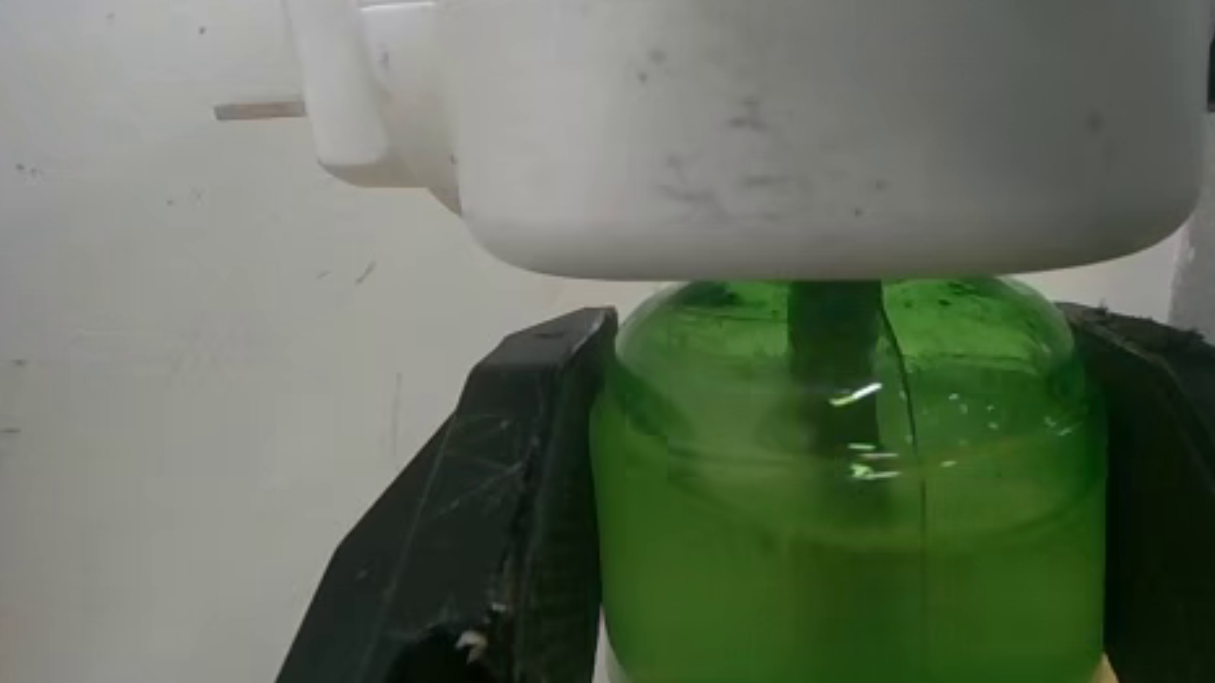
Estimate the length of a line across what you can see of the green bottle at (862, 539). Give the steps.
True size ~ 3.7 cm
Edge pixels: (601, 543), (1105, 537)
Size in pixels = sqrt((1105 - 601)**2 + (543 - 537)**2) = 504 px
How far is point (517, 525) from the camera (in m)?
0.07
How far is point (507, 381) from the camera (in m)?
0.08
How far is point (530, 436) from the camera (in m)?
0.07
